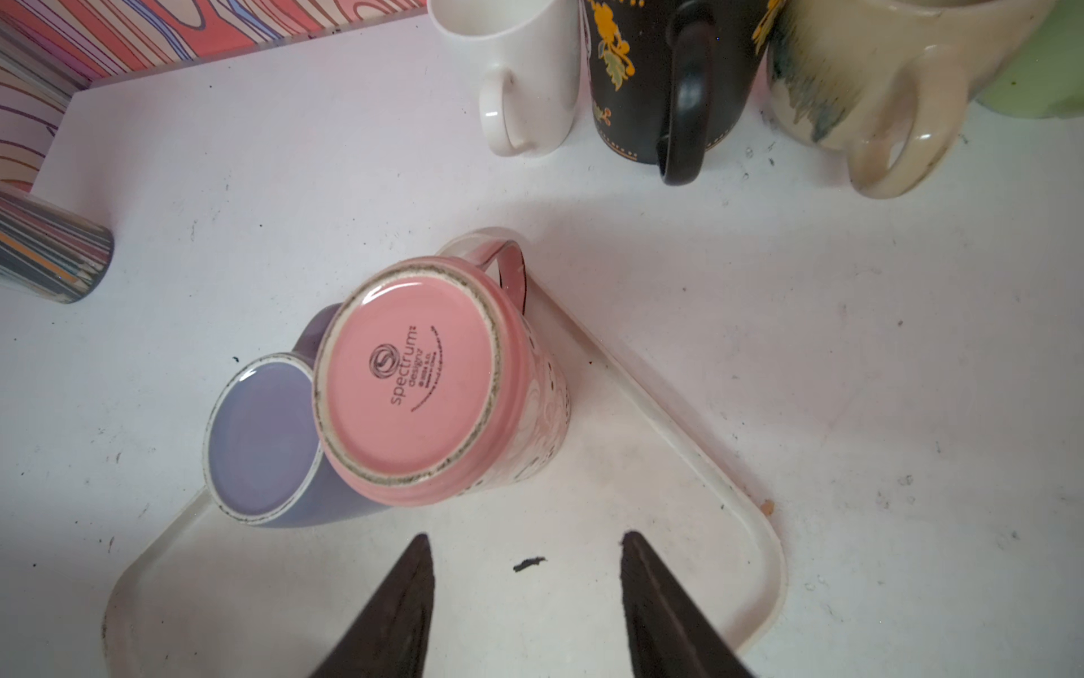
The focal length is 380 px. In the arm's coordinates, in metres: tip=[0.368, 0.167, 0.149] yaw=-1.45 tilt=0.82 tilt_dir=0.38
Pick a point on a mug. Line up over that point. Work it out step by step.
Mug: at (878, 69)
Where the gripper would land: (578, 506)
Gap right in the image: about 0.151 m
Gap up in the image: about 0.176 m
Image right, in the arm's axes = (cos(yaw), sin(yaw)) = (cos(-1.45), sin(-1.45)) = (0.121, -0.993)
Image up, in the arm's axes = (-sin(yaw), cos(yaw)) = (0.993, 0.121)
Move = gap right * image right + gap up * image up = 0.151 * (0.121, -0.993) + 0.176 * (0.993, 0.121) = (0.193, -0.129) m
New position = tip + move = (0.368, 0.167) + (0.193, -0.129) = (0.561, 0.038) m
Length of the move = sqrt(0.193^2 + (-0.129)^2) = 0.232 m
Already lined up (within 0.02 m)? 0.232 >= 0.02, so no
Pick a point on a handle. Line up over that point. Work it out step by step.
Handle: at (935, 78)
Where the gripper would land: (578, 506)
Gap right in the image: about 0.162 m
Gap up in the image: about 0.159 m
Image right, in the arm's axes = (cos(yaw), sin(yaw)) = (cos(-1.45), sin(-1.45)) = (0.121, -0.993)
Image up, in the arm's axes = (-sin(yaw), cos(yaw)) = (0.993, 0.121)
Move = gap right * image right + gap up * image up = 0.162 * (0.121, -0.993) + 0.159 * (0.993, 0.121) = (0.177, -0.142) m
New position = tip + move = (0.368, 0.167) + (0.177, -0.142) = (0.545, 0.025) m
Length of the move = sqrt(0.177^2 + (-0.142)^2) = 0.227 m
Already lined up (within 0.02 m)? 0.227 >= 0.02, so no
